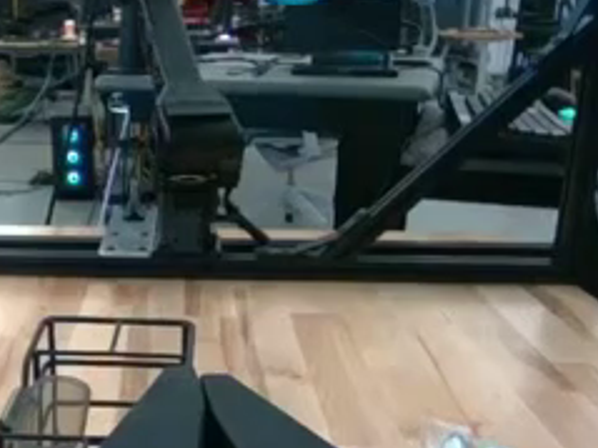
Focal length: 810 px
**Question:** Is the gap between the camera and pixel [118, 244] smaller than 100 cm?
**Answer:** Yep.

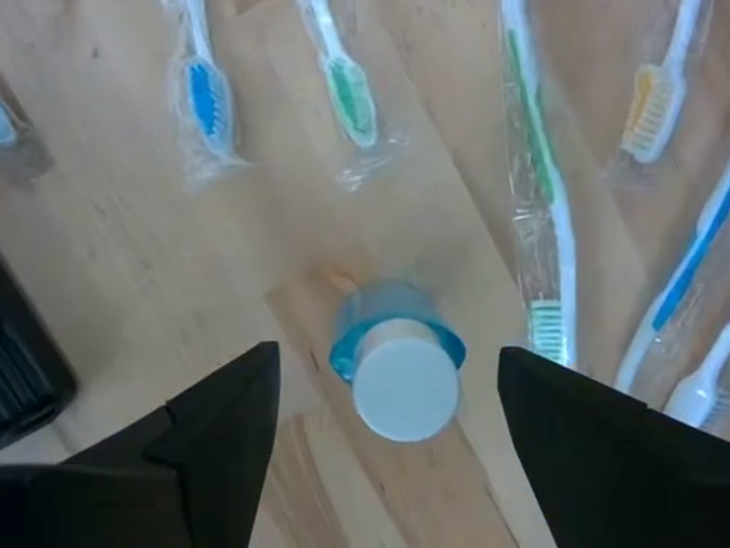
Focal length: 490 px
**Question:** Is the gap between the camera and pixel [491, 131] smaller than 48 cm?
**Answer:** Yep.

